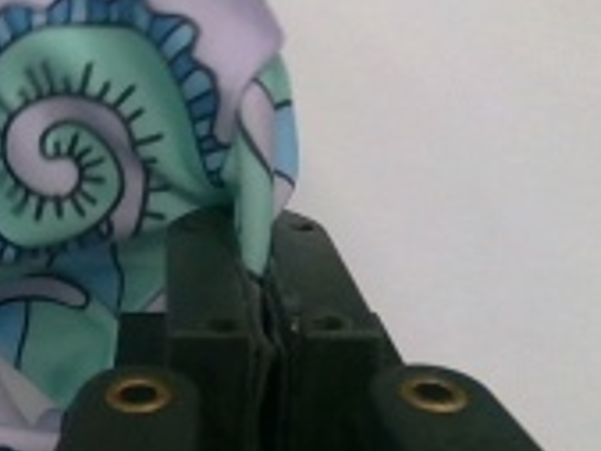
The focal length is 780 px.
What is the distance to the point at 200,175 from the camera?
10.2 cm

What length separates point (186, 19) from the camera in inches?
3.73

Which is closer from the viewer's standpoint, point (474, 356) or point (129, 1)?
point (129, 1)

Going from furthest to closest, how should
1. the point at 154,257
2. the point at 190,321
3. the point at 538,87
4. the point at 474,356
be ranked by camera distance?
the point at 538,87 → the point at 474,356 → the point at 154,257 → the point at 190,321

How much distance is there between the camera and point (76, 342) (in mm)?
113

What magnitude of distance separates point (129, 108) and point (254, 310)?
0.031 m

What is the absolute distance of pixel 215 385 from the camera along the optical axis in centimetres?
7.7

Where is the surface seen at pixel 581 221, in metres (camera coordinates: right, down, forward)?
(0.072, -0.001, 0.216)

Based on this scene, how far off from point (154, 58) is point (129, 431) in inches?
1.95

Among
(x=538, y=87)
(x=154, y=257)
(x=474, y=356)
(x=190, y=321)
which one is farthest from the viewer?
(x=538, y=87)

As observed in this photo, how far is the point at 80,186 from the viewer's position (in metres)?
0.097

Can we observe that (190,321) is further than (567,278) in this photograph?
No

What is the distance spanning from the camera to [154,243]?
0.357 ft

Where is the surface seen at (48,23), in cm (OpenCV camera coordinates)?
(-3.1, -2.5, 9.2)

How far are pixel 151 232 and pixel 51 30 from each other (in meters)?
0.030

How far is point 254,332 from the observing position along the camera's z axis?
81 mm

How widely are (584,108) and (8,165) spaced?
196mm

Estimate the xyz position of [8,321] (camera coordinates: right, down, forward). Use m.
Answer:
(-0.044, 0.014, 0.110)

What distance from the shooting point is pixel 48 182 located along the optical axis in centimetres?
9.5

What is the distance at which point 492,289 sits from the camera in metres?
0.190

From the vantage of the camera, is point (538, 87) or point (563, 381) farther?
point (538, 87)

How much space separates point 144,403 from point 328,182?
0.417ft
